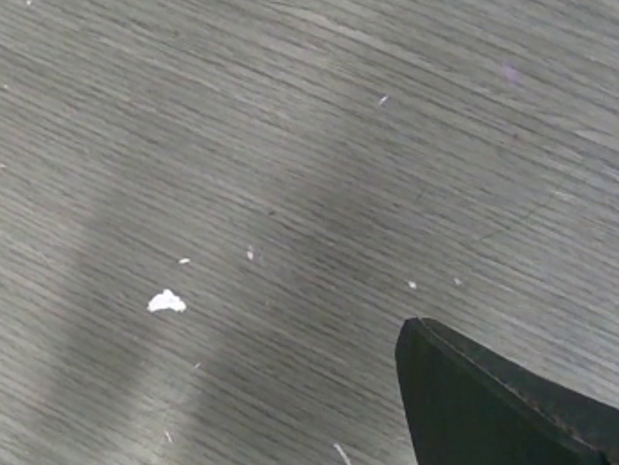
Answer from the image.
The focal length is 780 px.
viewer distance to the point at (0, 289):
215 mm
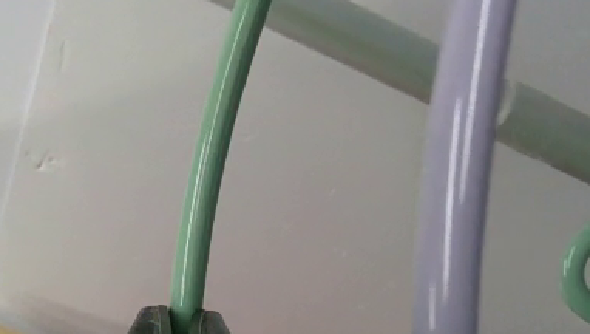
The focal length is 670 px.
viewer distance to the point at (533, 147):
256 mm
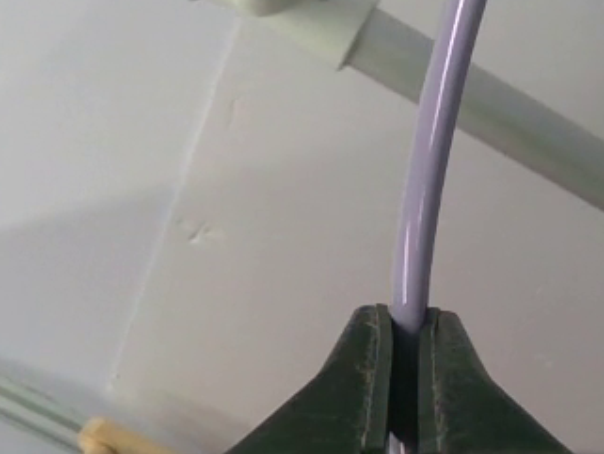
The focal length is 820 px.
viewer distance to the point at (565, 381):
580 mm
